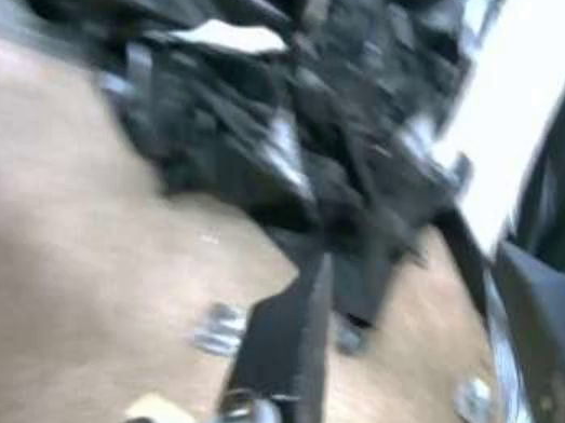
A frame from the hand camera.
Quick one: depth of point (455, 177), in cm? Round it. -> Somewhere near 84 centimeters.
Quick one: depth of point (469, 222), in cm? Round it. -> Somewhere near 81 centimeters.
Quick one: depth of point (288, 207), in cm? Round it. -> Somewhere near 66 centimeters.
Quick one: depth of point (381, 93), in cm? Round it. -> Somewhere near 86 centimeters.
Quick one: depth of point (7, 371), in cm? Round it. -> Somewhere near 45 centimeters.
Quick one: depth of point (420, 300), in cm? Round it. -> Somewhere near 68 centimeters.
